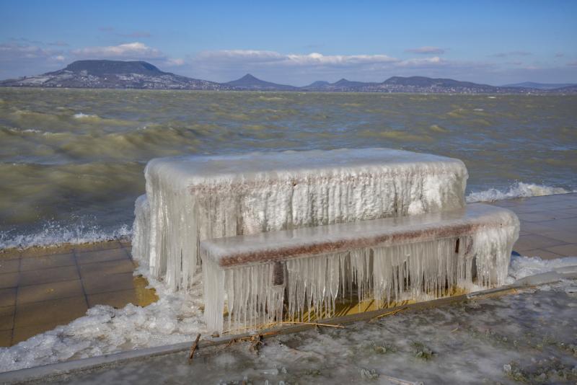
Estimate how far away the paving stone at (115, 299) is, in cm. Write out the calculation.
Endpoints: (88, 302), (136, 297)
Real size ≈ 37.0 cm
Size in the image = √((136 − 88)² + (302 − 297)²) = 48 px
Focal length ≈ 530 px
Distance from the camera = focal length × real size ÷ size in the image = 530 × 37.0 ÷ 48 = 408.5 cm
